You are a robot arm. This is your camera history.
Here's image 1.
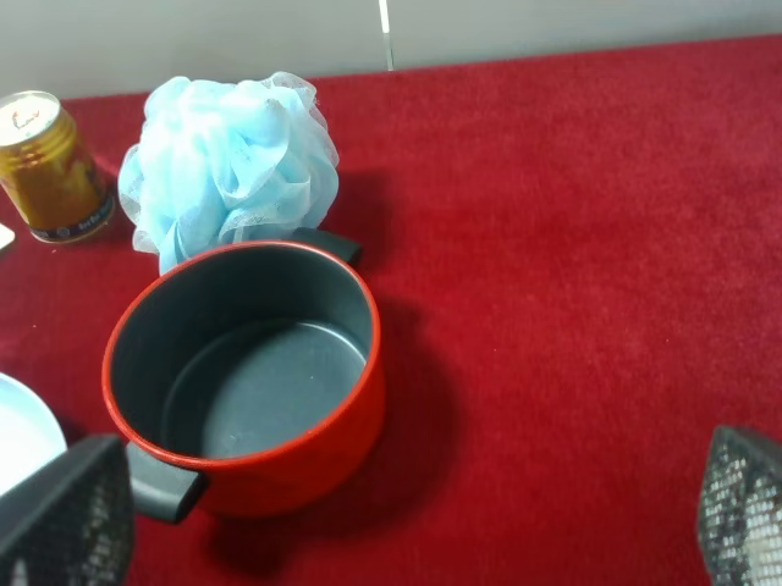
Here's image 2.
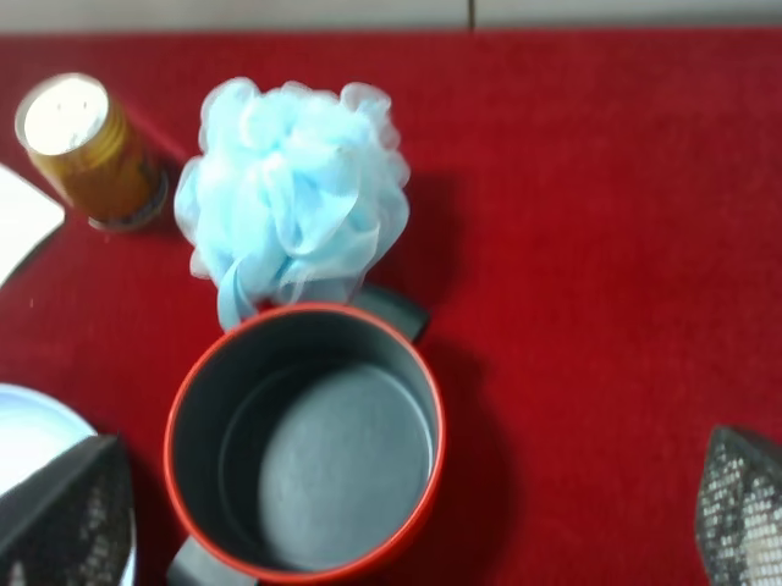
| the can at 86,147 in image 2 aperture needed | 6.4 cm |
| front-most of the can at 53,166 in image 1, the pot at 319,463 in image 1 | the pot |
